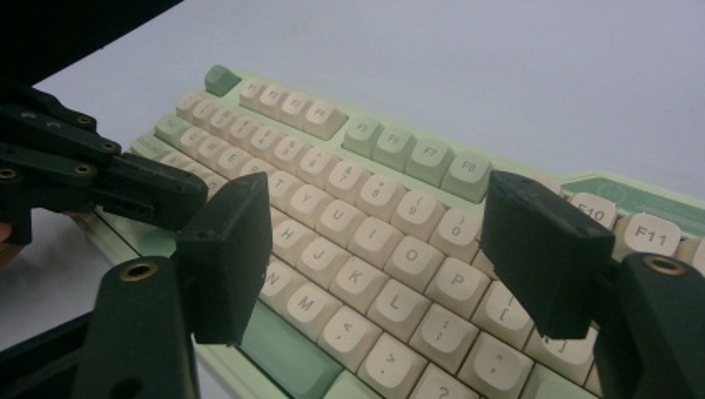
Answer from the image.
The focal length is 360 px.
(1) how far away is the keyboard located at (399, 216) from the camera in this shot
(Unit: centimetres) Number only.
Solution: 15.0
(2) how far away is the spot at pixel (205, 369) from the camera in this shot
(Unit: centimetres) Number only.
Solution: 15.6
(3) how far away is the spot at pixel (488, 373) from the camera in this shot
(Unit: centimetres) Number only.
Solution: 11.2
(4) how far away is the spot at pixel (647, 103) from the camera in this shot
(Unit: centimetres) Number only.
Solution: 20.8
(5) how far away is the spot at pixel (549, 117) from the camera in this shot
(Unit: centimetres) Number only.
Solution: 21.5
